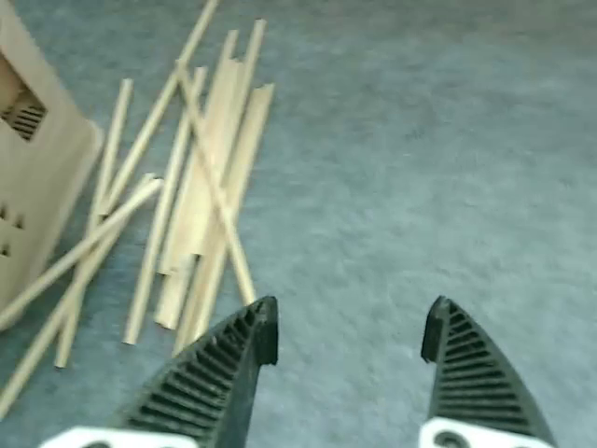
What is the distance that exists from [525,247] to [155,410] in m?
0.260

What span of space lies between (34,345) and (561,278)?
1.033 ft

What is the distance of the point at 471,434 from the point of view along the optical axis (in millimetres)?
74

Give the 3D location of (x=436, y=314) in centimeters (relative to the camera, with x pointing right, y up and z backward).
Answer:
(3.4, -2.4, -11.4)

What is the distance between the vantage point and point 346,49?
31.7cm

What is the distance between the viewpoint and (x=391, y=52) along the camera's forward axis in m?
0.320

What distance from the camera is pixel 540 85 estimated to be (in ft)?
1.060

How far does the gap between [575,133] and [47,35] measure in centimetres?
38.7

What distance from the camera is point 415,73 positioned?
12.42 inches

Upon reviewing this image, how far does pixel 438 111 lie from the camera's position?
306 mm

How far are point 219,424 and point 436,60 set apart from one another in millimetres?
312

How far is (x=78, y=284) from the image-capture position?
24.0 centimetres

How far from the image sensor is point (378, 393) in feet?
0.789

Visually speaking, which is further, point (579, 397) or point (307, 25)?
point (307, 25)

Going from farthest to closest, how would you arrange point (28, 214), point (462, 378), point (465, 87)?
point (465, 87), point (28, 214), point (462, 378)

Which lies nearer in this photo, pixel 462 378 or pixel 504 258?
pixel 462 378

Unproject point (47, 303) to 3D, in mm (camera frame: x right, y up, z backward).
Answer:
(-148, -45, -239)
